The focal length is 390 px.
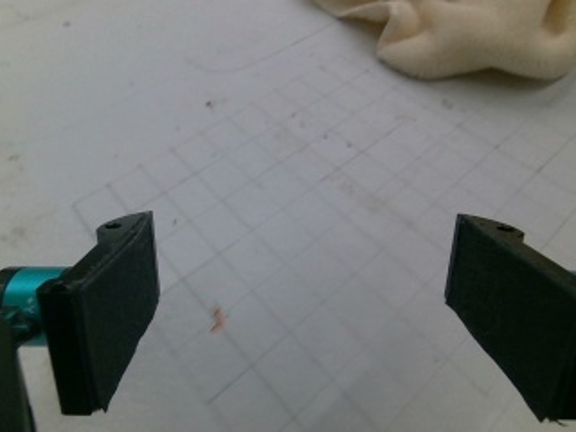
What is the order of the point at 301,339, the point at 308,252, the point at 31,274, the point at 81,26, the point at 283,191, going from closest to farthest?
the point at 31,274 → the point at 301,339 → the point at 308,252 → the point at 283,191 → the point at 81,26

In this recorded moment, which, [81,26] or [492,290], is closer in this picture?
[492,290]

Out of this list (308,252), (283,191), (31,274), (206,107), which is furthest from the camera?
(206,107)

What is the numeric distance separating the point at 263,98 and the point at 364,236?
4.48 inches

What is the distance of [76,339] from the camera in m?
0.065

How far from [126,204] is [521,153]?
215mm

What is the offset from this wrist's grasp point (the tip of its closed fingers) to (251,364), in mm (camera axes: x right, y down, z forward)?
(-17, 50, 36)

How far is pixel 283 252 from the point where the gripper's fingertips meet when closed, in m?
0.067

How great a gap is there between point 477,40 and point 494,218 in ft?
0.377

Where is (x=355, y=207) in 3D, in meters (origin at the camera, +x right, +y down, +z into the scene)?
(0.033, -0.004, 0.197)

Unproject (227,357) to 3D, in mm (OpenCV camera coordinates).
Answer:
(-24, 55, 151)

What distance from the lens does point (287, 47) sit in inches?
10.97

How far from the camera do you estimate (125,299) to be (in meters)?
0.080

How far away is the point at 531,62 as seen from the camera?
0.239 meters

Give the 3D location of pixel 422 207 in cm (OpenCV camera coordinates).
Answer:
(6.6, -0.4, 19.9)

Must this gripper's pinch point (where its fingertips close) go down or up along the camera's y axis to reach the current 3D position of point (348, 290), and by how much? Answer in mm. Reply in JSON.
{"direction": "down", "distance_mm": 25}

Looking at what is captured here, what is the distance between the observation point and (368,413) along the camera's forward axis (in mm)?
142

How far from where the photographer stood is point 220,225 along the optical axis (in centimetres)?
18.7

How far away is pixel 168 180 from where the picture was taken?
7.94 inches

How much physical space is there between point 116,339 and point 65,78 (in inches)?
9.40

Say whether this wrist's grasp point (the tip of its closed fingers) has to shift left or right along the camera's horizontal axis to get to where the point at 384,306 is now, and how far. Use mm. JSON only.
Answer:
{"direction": "right", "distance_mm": 37}

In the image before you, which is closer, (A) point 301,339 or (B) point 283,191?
(A) point 301,339

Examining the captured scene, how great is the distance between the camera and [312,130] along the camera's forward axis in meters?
0.229

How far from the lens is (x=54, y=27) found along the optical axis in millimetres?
286

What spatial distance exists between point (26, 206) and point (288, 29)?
8.50 inches

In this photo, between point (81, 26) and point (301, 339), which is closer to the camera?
point (301, 339)

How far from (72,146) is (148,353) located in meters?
0.132
